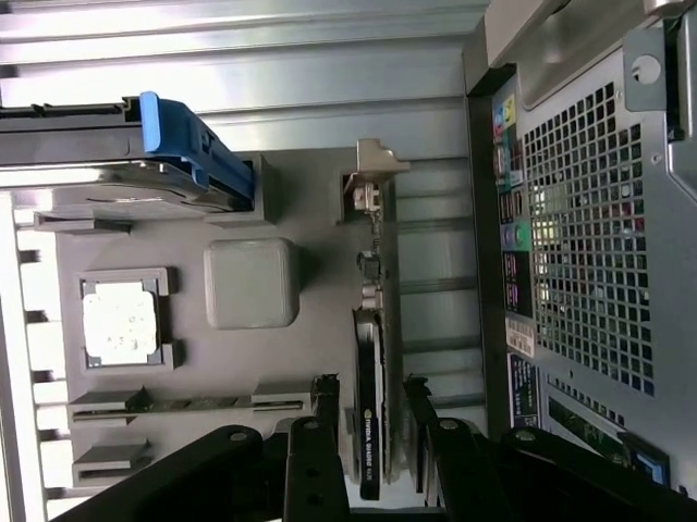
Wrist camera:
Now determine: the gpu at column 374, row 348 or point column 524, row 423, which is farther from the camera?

Point column 524, row 423 is further away.

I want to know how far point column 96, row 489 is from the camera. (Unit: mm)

Point column 96, row 489 sits about 285mm away.

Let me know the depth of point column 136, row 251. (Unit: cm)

Around 27.0cm.

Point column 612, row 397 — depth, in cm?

That's 16.6cm.

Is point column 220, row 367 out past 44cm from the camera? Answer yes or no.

no

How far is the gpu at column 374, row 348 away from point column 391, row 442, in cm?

Roughly 5.0cm.

